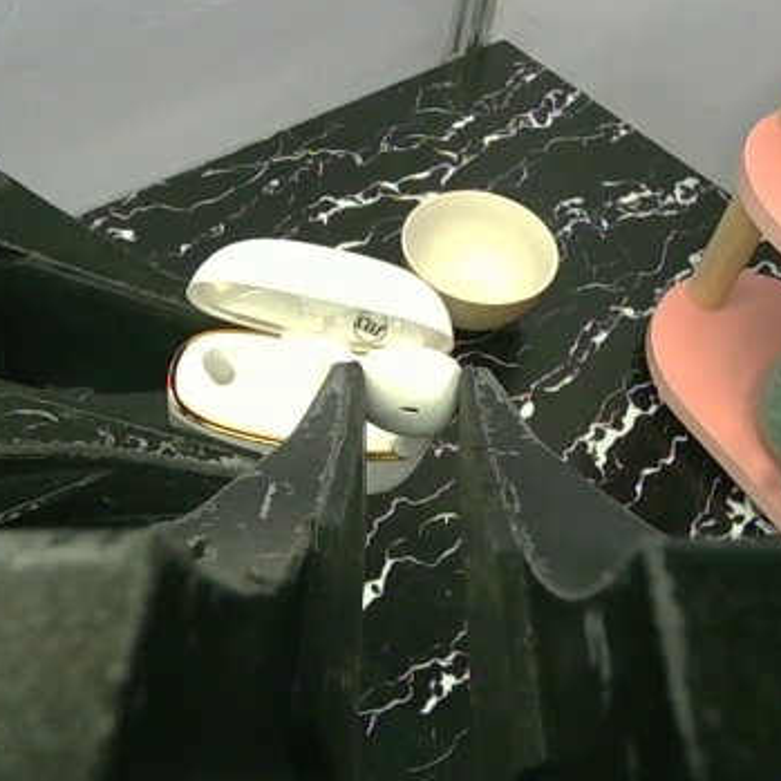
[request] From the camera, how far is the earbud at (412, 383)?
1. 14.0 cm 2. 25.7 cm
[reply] 1
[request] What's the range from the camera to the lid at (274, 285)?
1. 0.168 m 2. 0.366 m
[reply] 1
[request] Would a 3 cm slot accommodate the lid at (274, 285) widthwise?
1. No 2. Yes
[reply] 2
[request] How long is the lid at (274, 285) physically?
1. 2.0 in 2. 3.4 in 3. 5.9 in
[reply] 1
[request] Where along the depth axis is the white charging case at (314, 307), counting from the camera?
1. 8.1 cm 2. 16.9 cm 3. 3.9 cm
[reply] 2
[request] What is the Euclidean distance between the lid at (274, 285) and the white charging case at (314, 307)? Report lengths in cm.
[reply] 0.9 cm.
